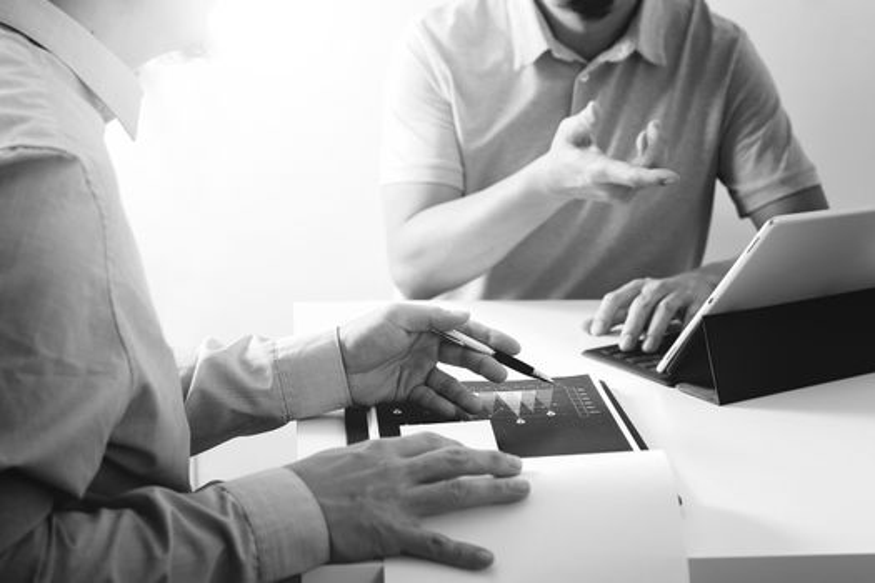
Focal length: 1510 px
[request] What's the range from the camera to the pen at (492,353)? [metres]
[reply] 1.481 metres
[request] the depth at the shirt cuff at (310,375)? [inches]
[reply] 56.0 inches
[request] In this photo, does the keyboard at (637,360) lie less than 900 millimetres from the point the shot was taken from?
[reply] Nope
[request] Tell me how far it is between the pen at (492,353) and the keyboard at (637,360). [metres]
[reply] 0.186 metres
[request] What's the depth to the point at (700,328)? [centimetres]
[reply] 146.1 centimetres
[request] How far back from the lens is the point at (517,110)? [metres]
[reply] 2.082 metres
